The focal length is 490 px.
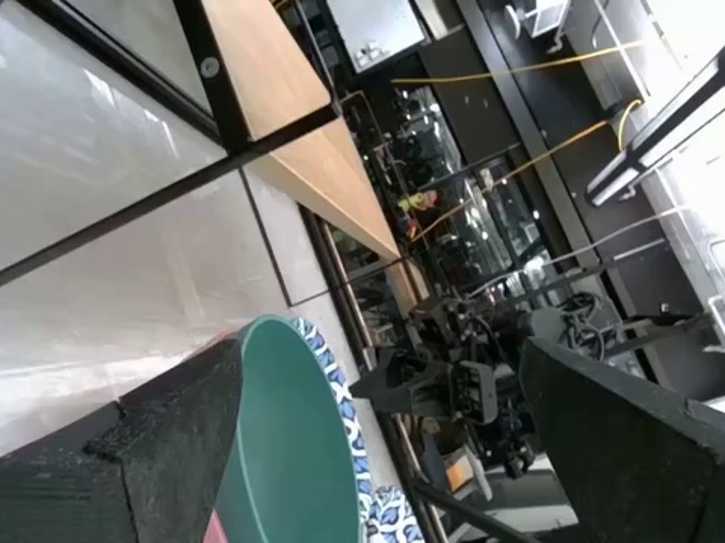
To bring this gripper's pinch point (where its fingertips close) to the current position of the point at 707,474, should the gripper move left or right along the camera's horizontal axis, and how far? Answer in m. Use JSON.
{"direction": "right", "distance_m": 0.038}

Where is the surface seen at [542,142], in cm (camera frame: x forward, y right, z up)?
(328.8, 118.5, 85.1)

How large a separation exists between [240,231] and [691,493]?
51.9cm

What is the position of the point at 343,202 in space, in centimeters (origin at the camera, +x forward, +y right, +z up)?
(32.3, -1.3, 4.5)

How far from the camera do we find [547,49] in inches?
131.75

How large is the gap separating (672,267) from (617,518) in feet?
12.347

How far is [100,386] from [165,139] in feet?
0.909

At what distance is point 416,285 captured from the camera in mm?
2046

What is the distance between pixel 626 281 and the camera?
10.660ft

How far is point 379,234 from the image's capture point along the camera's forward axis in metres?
0.456

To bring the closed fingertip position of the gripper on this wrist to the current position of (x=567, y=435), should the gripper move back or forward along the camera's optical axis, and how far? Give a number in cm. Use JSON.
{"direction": "back", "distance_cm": 2.0}

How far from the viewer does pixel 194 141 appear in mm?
516

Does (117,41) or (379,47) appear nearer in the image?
(117,41)

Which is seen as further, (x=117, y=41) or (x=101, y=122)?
(x=117, y=41)

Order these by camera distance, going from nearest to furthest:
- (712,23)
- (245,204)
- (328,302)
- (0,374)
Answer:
(0,374)
(245,204)
(328,302)
(712,23)

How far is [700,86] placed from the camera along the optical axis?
1.776 m

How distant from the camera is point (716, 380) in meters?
3.383

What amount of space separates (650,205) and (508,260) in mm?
1035

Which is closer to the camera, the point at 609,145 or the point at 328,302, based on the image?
the point at 328,302

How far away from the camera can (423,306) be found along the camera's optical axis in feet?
1.815

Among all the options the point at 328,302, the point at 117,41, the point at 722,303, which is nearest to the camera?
the point at 117,41

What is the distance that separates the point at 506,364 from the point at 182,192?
1.401ft

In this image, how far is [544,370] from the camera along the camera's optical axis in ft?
0.321

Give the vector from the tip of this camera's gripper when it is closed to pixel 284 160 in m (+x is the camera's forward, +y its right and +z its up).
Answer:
(0.095, -0.037, 0.067)

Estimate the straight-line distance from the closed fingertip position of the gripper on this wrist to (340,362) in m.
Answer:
0.596

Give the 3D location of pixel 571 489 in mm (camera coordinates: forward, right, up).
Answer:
(90, 38, -40)

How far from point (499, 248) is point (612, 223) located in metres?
0.780
